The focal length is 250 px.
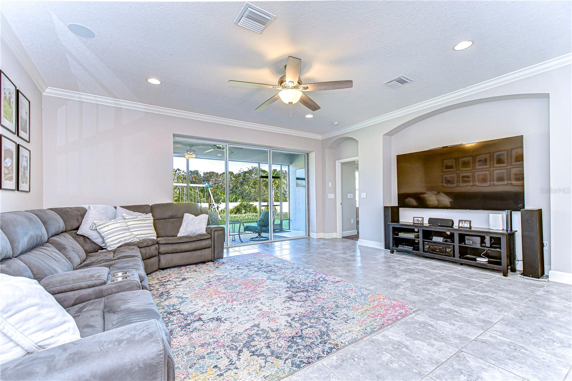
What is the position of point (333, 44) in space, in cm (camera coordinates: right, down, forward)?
(50, -154, 267)

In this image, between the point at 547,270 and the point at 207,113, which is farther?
the point at 207,113

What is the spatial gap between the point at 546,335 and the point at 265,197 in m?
5.00

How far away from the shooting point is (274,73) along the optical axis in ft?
10.6

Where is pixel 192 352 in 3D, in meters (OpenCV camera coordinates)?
(-0.68, 1.17, 1.83)

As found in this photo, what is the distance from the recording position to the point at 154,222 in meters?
4.24

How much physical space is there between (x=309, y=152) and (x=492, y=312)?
5.13 meters

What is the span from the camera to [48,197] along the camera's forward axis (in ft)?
12.3

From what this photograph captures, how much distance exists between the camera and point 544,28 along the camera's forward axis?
8.08 feet

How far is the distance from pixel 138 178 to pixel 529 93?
6.02m

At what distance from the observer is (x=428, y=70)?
3273mm

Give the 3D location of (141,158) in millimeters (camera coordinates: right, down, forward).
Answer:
(-2562, -562, 4500)

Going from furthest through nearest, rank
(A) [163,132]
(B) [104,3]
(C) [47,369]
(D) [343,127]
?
(D) [343,127] → (A) [163,132] → (B) [104,3] → (C) [47,369]

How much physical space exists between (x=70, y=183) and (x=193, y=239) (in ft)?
6.70

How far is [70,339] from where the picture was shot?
979mm

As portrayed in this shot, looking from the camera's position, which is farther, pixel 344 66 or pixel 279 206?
pixel 279 206

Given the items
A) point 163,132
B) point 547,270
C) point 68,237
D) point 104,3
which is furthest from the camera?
point 163,132

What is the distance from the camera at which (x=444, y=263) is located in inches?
161

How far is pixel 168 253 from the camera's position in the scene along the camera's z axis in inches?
151

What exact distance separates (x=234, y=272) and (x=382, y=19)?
3.49 meters

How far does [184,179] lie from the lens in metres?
5.06

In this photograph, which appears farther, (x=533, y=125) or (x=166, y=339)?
(x=533, y=125)

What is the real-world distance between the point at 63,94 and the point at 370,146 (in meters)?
5.43
